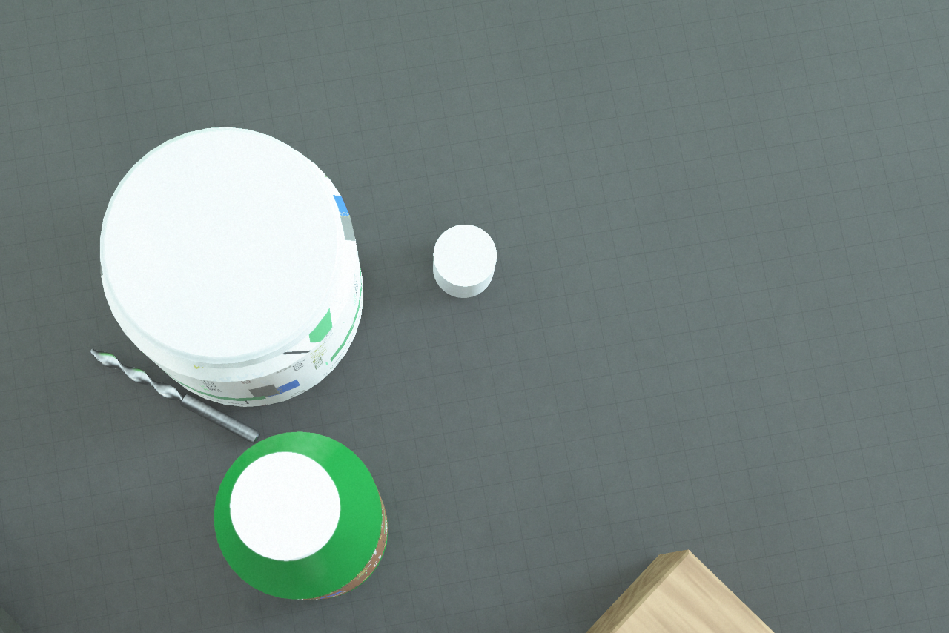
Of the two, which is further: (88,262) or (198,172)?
(88,262)

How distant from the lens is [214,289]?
520 millimetres

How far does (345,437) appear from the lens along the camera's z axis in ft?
2.00

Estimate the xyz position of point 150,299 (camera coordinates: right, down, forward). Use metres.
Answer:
(-0.107, -0.005, 0.518)

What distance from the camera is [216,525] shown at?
487mm

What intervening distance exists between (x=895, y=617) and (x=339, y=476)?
0.25m

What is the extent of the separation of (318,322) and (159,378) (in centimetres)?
10.9

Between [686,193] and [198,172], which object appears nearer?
[198,172]

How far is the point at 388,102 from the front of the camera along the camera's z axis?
634 millimetres

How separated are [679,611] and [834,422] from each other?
0.12 metres

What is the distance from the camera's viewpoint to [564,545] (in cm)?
60.5

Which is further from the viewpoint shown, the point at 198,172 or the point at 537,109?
the point at 537,109

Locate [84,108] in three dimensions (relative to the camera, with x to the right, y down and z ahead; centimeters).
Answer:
(-15.6, -8.3, 62.9)

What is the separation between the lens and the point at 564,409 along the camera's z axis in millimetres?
614

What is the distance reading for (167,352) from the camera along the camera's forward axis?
1.698 ft

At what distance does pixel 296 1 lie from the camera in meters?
0.64

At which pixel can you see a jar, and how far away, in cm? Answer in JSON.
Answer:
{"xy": [233, 266], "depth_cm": 52.1}

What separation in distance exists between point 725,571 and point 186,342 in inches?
9.01
